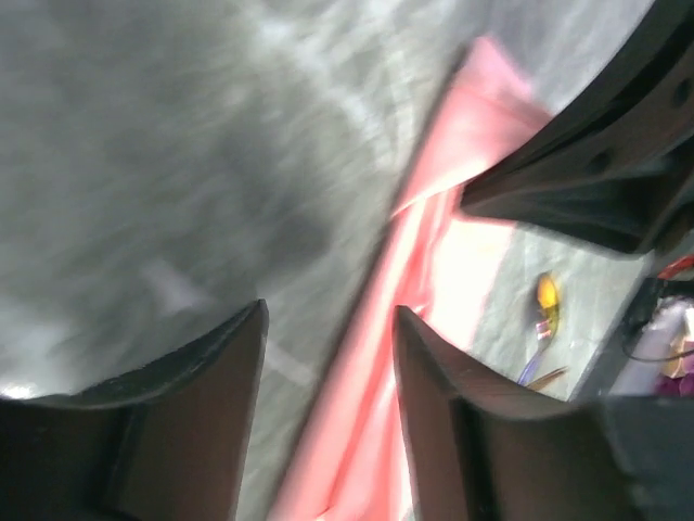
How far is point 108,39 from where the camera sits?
106mm

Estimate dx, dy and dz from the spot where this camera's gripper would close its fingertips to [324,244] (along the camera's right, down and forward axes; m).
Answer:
(-0.002, -0.025, 0.022)

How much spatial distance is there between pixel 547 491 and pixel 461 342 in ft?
0.651

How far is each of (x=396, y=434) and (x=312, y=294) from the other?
79 millimetres

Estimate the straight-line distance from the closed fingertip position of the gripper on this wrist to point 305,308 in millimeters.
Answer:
27

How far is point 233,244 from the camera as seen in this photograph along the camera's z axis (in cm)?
14.5

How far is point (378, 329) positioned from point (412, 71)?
110 millimetres

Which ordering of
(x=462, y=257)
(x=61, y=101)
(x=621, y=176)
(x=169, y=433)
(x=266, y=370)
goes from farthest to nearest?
(x=462, y=257) > (x=266, y=370) > (x=621, y=176) > (x=61, y=101) > (x=169, y=433)

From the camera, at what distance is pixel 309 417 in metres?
0.194

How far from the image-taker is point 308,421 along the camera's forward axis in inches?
7.62

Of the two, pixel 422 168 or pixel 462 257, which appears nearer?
pixel 422 168

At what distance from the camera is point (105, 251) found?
12.0 centimetres

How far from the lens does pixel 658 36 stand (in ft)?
0.396

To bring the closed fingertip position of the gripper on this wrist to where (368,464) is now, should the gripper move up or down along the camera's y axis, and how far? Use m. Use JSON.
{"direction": "down", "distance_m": 0.075}

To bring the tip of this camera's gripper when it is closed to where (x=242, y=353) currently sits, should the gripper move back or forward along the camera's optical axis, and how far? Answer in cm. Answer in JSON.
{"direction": "back", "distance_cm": 3.5}

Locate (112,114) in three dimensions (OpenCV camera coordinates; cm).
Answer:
(-6.2, -3.9, 11.1)

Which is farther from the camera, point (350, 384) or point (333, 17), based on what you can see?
point (350, 384)

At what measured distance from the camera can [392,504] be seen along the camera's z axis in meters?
0.201

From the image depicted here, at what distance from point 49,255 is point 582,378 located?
49.5cm

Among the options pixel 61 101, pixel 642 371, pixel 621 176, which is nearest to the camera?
pixel 61 101

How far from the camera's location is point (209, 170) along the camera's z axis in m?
0.132

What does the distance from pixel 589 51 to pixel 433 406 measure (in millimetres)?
277

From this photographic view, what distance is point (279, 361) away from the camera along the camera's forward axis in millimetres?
173

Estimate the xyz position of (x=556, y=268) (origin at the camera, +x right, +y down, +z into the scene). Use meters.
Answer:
(0.162, 0.004, 0.324)

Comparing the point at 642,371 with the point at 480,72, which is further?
the point at 642,371

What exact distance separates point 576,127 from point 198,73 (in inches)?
5.04

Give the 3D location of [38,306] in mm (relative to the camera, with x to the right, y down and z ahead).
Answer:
(-83, 12, 113)
